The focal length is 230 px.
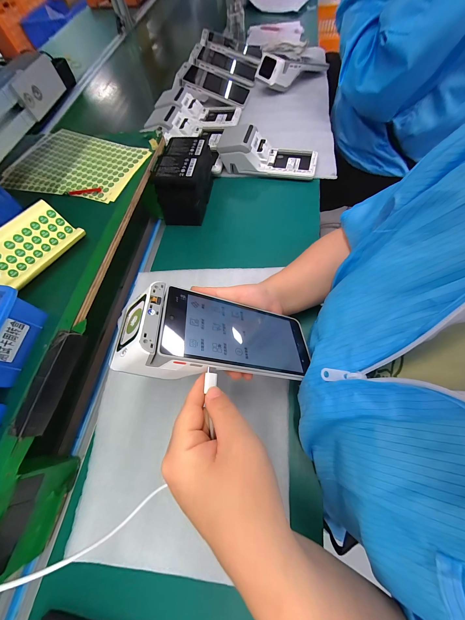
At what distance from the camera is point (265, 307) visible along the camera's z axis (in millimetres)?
275

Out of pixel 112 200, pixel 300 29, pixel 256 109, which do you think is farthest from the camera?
pixel 300 29

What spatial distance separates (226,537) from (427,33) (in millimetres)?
758

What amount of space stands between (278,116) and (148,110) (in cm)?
107.7

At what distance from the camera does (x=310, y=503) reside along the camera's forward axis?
26.5 centimetres

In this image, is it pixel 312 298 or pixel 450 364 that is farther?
pixel 312 298

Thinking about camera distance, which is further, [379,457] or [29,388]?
[29,388]

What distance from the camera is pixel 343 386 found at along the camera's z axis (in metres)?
0.187

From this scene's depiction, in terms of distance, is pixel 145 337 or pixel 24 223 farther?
pixel 24 223

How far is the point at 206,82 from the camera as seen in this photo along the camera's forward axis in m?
0.647

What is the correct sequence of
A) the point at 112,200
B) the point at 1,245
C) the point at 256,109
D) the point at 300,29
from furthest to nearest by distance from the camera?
the point at 300,29, the point at 256,109, the point at 112,200, the point at 1,245

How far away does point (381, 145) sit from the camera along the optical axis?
24.26 inches

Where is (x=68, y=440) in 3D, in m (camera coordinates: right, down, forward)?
(-0.223, 0.177, 0.309)

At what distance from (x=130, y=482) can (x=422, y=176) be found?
0.442 metres

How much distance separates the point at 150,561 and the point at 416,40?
0.877 m

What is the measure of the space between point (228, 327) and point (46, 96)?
424mm

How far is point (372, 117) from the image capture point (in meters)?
0.536

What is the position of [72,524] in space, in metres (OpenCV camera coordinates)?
(-0.181, 0.244, 0.257)

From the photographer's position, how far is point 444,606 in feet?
0.420

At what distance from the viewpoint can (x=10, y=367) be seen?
0.226m

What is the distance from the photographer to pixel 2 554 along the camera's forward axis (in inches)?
8.14

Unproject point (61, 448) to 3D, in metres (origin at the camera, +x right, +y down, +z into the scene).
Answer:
(-0.229, 0.186, 0.305)
